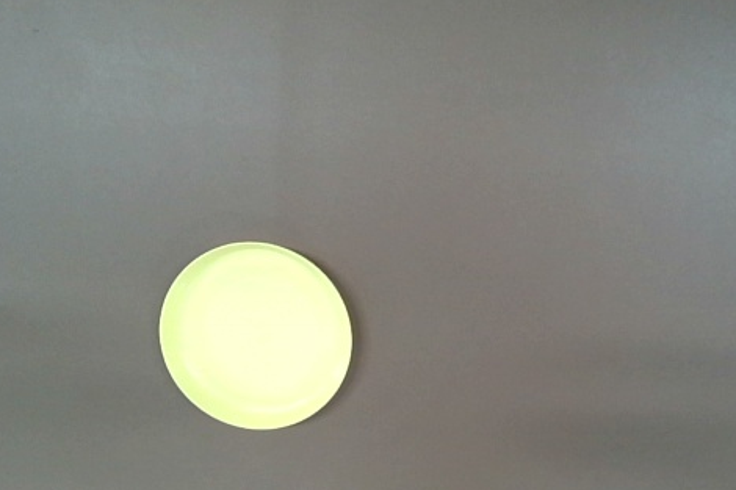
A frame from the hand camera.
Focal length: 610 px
width across the yellow plate (inches):
7
